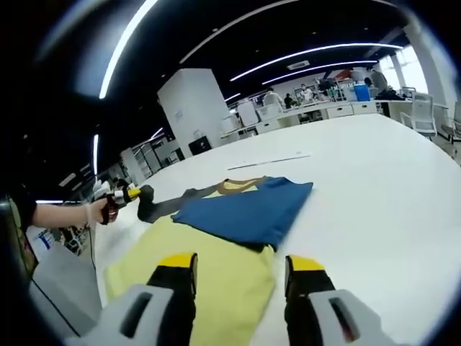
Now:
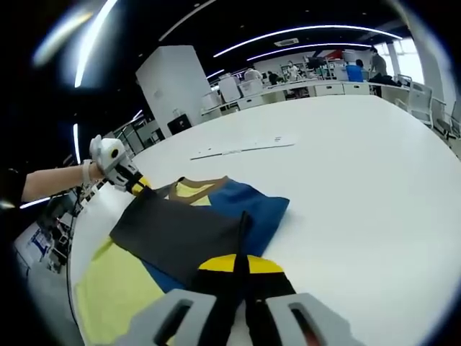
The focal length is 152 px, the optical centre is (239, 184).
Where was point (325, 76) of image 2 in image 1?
[336, 97]
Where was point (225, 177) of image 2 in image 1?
[264, 176]
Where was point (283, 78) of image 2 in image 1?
[297, 102]
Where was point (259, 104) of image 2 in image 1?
[276, 128]
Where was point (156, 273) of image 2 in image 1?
[221, 232]
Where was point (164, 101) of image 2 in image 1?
[185, 122]
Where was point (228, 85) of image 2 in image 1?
[247, 109]
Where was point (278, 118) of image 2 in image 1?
[297, 138]
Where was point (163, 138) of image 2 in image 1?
[182, 157]
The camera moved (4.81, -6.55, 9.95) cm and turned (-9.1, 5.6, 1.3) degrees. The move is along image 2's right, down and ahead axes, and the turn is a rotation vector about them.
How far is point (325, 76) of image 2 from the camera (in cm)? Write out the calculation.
In image 1: (336, 97)
Lens distortion: too large to triangulate
Estimated depth ~ 343.4 cm
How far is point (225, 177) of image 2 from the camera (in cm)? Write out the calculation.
In image 1: (264, 176)
Lens distortion: small
Corrected for the turn = (264, 176) rotated by (9.1, -5.6, -1.3) degrees = (249, 151)
Shift in y = 151 - 177 = -26 px
Pixels from centre = 151 - 184 = -33 px
Depth = (focal length * move down - pixels from centre * move ahead) / shift = (152 * (-6.55) - (-33) * 9.95) / (-26) = (-995.6 - (-328.35)) / (-26) = -667.25 / (-26) = 25.7 cm
